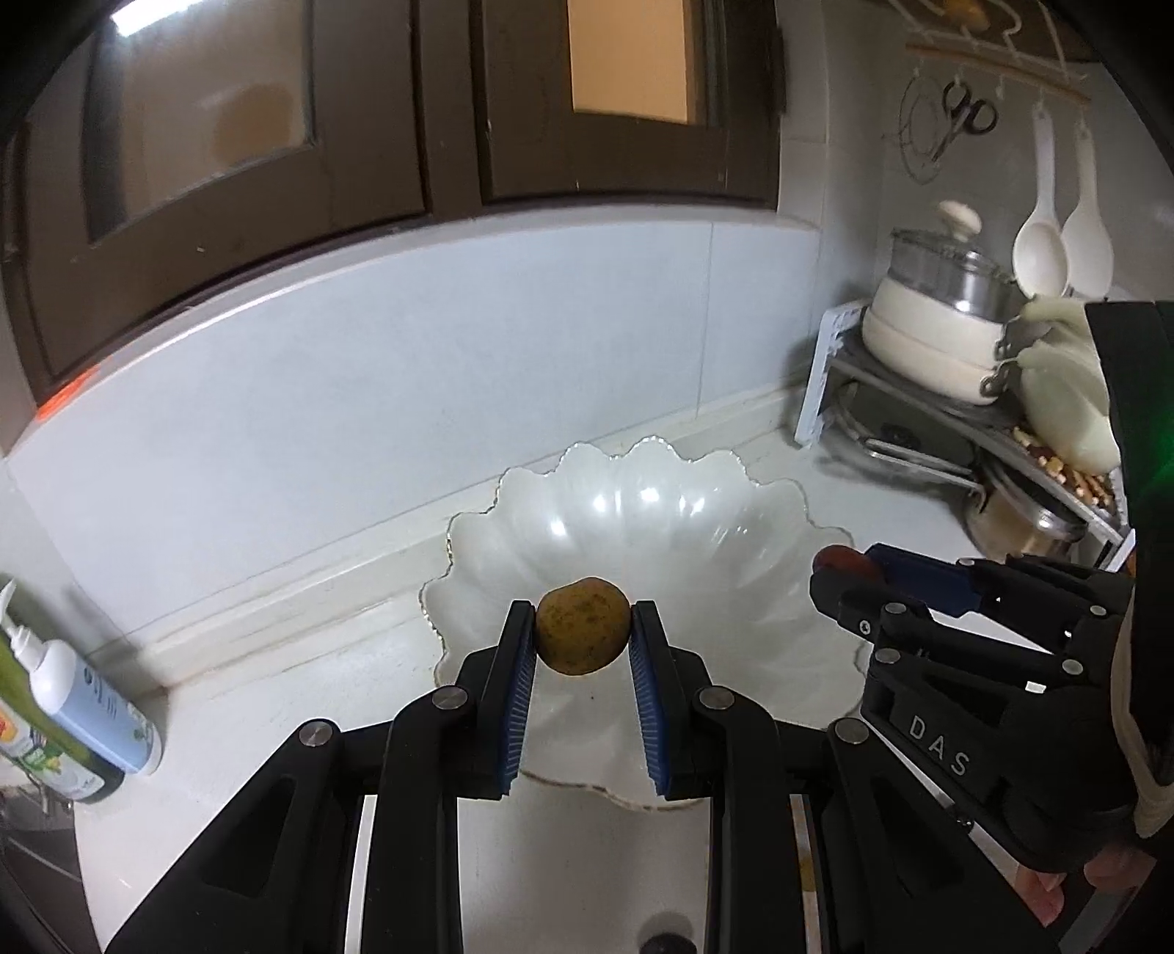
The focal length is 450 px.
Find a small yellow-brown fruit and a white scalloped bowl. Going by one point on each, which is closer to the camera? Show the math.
Small yellow-brown fruit: pixel (585, 621), depth ≈ 10.8 cm
White scalloped bowl: pixel (695, 538), depth ≈ 36.4 cm
Compare the depths: 10.8 < 36.4
Closer to the camera: small yellow-brown fruit
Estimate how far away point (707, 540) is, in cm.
36.0
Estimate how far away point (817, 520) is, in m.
0.398
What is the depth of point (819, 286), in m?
0.445
